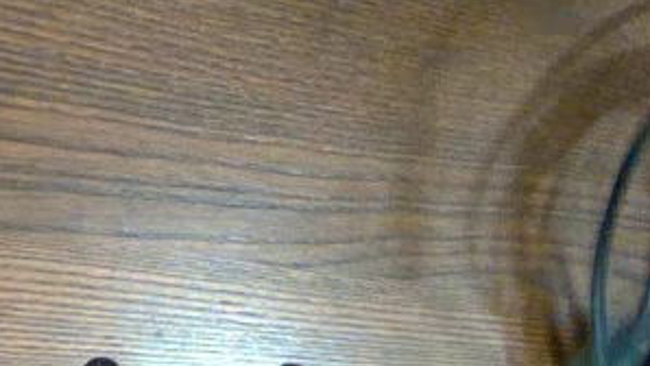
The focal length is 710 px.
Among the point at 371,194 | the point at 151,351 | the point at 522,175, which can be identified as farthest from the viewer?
the point at 522,175

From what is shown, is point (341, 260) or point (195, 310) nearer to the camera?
point (195, 310)

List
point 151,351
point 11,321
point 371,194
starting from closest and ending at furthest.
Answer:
point 11,321 < point 151,351 < point 371,194

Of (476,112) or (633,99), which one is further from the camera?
(633,99)

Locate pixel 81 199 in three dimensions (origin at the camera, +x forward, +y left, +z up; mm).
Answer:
(164, 58, -4)

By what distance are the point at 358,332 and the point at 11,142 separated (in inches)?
4.67

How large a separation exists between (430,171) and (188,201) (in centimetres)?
7.6

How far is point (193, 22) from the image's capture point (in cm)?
16.6

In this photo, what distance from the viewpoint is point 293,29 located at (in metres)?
0.180

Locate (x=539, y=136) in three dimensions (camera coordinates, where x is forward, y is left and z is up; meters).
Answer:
(0.235, -0.066, 0.015)

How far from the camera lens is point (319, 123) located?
19.2 cm

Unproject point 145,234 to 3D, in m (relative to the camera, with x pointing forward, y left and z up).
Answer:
(0.175, 0.046, -0.013)

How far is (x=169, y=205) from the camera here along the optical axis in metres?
0.177

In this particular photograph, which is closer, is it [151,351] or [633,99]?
[151,351]

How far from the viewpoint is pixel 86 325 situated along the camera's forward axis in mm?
174

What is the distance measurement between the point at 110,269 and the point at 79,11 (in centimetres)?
6.4

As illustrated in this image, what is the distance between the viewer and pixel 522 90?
0.226 metres

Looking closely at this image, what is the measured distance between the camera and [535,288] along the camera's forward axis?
10.02 inches

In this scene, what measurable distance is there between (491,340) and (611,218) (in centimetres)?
6.0

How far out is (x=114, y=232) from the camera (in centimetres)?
17.1

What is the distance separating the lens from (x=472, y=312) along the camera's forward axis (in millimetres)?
243

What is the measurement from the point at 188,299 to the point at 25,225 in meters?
0.049

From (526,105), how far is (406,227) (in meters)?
0.054
